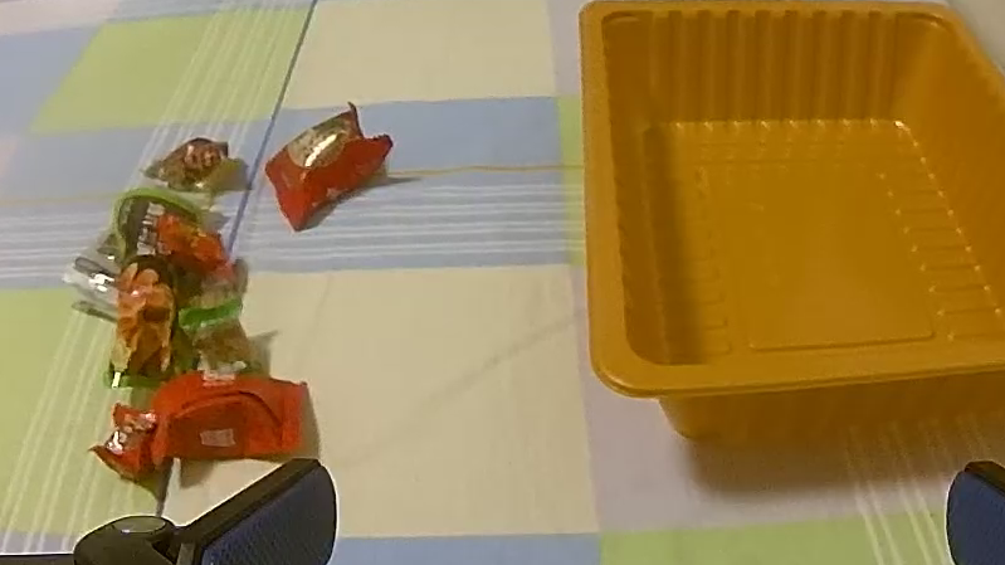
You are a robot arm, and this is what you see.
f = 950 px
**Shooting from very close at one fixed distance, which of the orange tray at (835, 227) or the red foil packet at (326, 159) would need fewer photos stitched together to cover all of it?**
The red foil packet.

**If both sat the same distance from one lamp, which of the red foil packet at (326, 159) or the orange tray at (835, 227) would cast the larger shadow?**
The orange tray.

